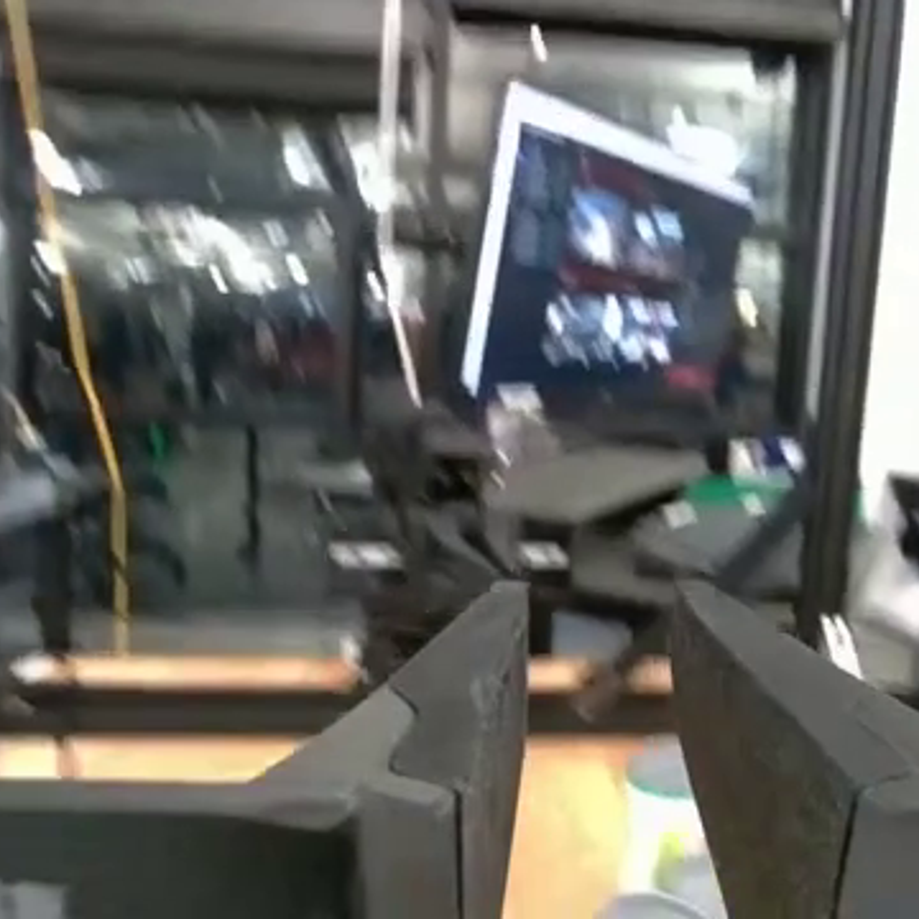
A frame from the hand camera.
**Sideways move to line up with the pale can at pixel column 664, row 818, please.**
7.6 centimetres right

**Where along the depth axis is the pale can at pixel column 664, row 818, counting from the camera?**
49.0 centimetres

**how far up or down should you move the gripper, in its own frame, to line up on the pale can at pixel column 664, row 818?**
30.7 centimetres down

